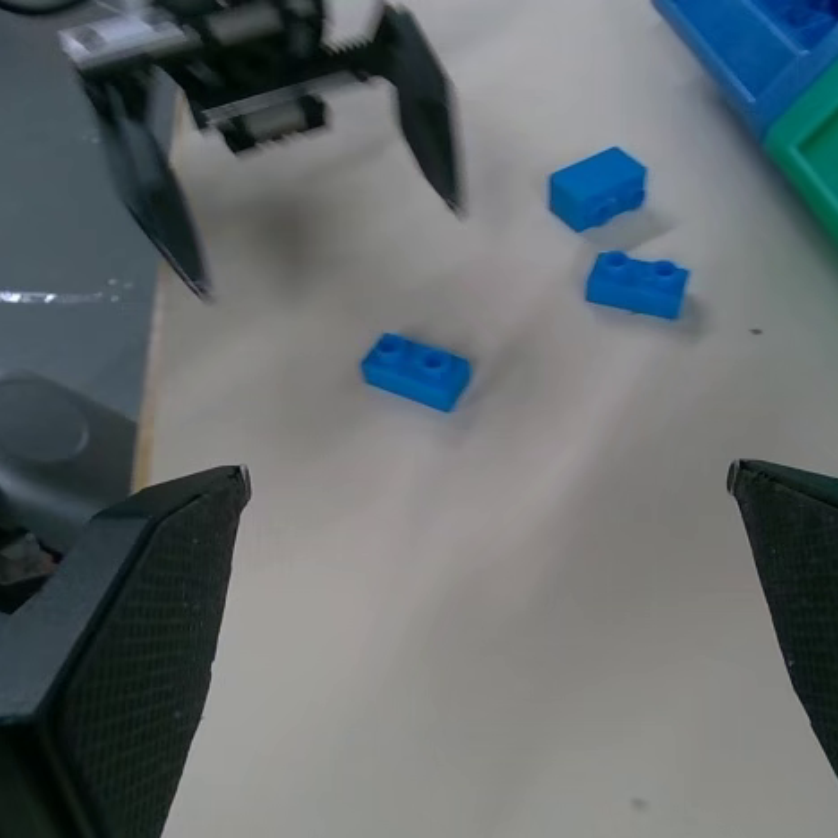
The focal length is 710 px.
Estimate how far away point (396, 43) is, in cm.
22.3
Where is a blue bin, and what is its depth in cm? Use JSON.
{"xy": [765, 49], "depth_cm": 24.6}
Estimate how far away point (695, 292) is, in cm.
24.0
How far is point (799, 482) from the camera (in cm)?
8.6
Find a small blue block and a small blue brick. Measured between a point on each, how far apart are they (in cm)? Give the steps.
Small blue block: at (602, 187), depth ≈ 25.6 cm
Small blue brick: at (622, 282), depth ≈ 23.4 cm
Difference across the image ≈ 3.9 cm
Depth difference = 25.6 - 23.4 = 2.2 cm
Total distance = √(difference across the image² + depth difference²) = √(3.9² + 2.2²) = 4.5 cm
